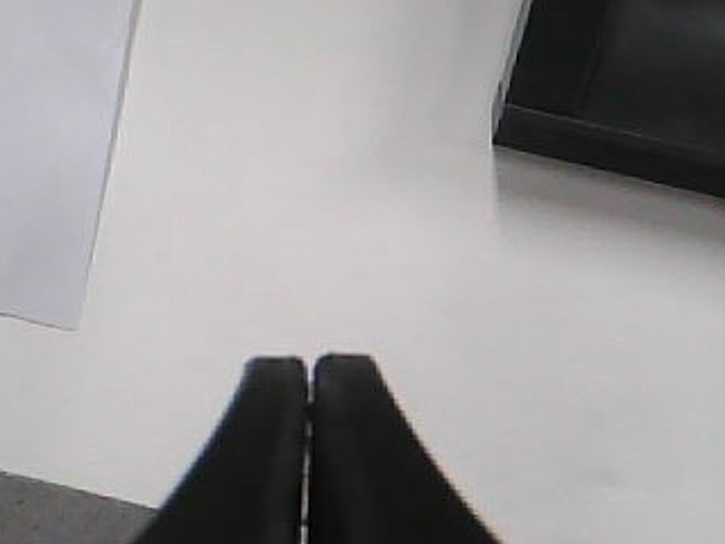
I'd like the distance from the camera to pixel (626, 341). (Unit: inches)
25.6

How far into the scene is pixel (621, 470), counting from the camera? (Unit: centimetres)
68.4

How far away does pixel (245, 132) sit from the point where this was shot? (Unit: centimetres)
62.2

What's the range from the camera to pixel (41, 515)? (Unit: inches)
27.6

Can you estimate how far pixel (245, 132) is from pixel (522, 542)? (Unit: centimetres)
30.3

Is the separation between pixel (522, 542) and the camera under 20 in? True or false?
False.

